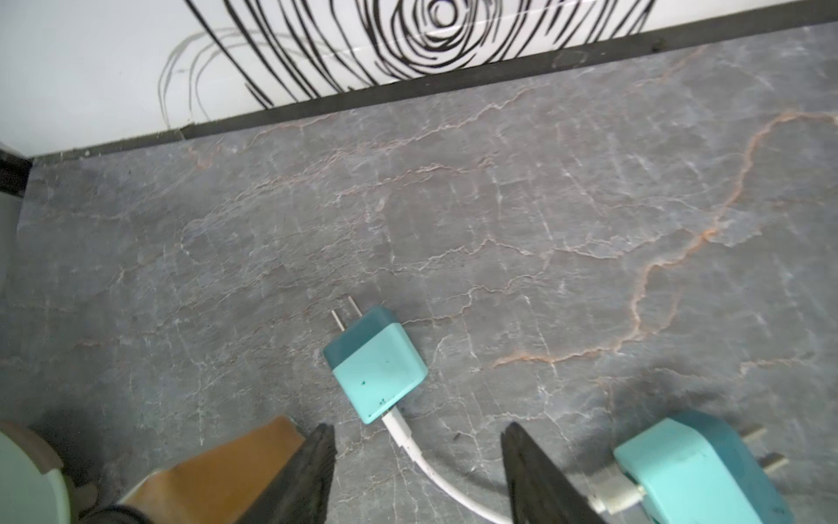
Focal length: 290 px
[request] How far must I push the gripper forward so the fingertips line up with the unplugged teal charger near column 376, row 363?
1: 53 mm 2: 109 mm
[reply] 1
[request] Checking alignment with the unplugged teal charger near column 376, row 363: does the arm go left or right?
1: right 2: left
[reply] 2
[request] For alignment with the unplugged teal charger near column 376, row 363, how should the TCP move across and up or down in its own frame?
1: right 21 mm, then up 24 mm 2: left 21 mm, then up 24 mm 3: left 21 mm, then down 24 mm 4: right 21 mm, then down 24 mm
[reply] 3
